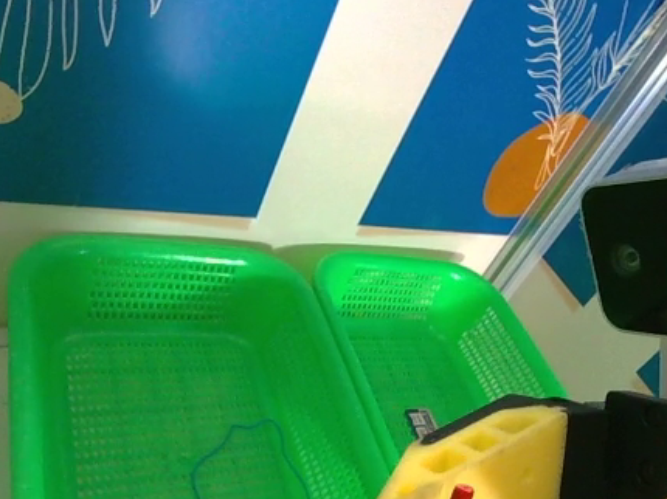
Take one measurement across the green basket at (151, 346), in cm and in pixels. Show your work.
Real span ≈ 26.4 cm
Edge pixels: (12, 462), (380, 457)
Apparent span = sqrt((380 - 12)^2 + (462 - 457)^2) = 368 px
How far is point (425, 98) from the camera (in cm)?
60.2
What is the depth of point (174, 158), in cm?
52.6
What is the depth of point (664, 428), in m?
0.154
